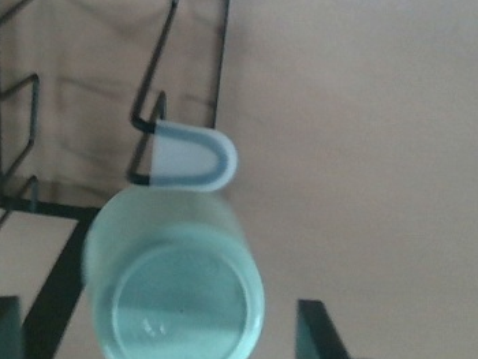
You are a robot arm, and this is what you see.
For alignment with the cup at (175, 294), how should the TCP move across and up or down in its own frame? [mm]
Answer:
Right by 3 mm / up by 1 mm.
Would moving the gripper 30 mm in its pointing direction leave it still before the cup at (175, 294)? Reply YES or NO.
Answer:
NO.
